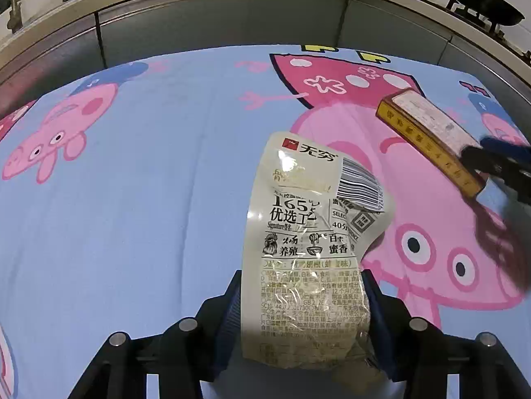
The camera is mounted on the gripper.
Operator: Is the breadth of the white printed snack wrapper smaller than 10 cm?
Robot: yes
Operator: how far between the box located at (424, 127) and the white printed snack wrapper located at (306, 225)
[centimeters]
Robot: 15.9
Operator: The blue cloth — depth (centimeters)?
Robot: 14.2
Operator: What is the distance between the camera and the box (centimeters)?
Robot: 19.5
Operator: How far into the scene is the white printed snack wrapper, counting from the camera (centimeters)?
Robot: 11.1
